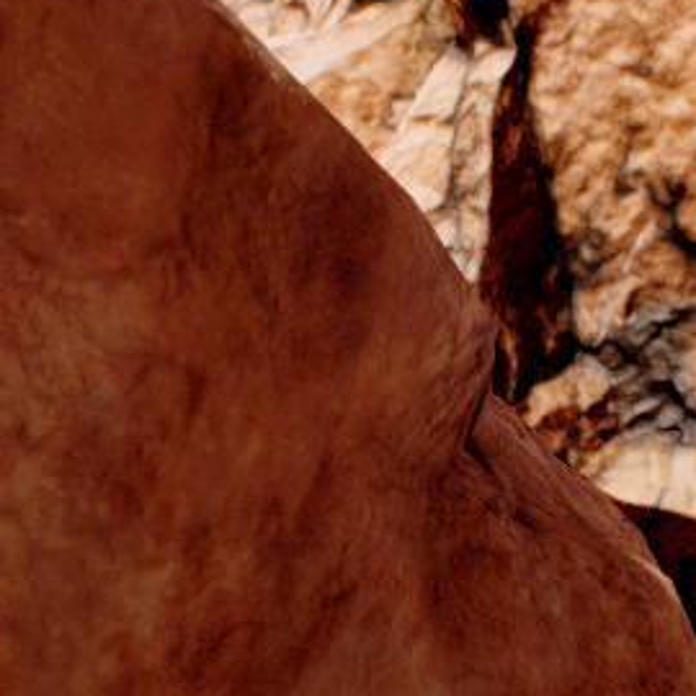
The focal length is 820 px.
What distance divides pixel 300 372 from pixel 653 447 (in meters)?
19.3

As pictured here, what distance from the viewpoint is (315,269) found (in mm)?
2696

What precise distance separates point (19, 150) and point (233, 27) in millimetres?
935

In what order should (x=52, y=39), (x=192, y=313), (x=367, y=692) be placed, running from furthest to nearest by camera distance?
(x=367, y=692), (x=192, y=313), (x=52, y=39)

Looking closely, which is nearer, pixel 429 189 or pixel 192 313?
pixel 192 313

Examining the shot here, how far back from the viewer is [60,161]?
1939mm

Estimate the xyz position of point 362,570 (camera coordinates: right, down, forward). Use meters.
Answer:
(0.06, 0.80, 2.87)

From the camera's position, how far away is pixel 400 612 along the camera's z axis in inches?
117

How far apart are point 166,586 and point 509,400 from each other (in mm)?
17861

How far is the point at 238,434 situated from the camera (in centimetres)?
237

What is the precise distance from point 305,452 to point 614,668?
2.71 metres

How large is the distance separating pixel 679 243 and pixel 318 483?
60.5ft

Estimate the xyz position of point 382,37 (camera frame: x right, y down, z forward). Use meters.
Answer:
(1.26, -8.36, 25.10)

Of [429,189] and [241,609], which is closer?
[241,609]

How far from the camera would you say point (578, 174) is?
20256 mm

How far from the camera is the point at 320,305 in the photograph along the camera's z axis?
2730 millimetres

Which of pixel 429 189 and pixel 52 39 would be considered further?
pixel 429 189

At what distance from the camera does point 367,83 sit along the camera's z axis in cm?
2441

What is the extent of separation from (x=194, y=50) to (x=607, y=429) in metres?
19.7

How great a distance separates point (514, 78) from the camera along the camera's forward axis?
2031cm

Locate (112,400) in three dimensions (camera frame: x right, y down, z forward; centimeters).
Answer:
(-49, 13, 193)

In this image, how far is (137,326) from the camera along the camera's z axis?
2.01 metres

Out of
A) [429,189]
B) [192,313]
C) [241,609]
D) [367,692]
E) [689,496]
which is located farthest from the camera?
[429,189]
